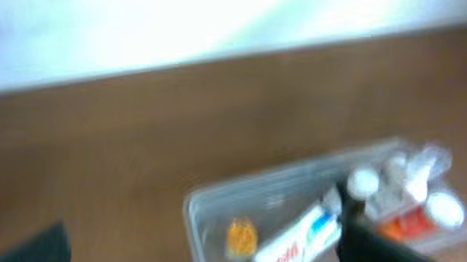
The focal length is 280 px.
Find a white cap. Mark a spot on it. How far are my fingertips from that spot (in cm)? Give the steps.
Where the fingertips would meet: at (204, 235), depth: about 9.5 cm
White cap: at (363, 180), depth: about 32.9 cm
Ahead = object depth - fingertip depth = 32.9 - 9.5 = 23.4 cm
Right of the fingertips: about 18.7 cm
Down from the fingertips: about 1.8 cm
Total distance = sqrt(ahead^2 + right^2 + down^2) = sqrt(23.4^2 + 18.7^2 + 1.8^2) = 30.0 cm
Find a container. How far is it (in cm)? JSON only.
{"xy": [269, 196], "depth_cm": 40.3}
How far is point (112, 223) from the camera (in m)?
0.413
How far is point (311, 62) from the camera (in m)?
0.621
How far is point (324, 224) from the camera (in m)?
0.377
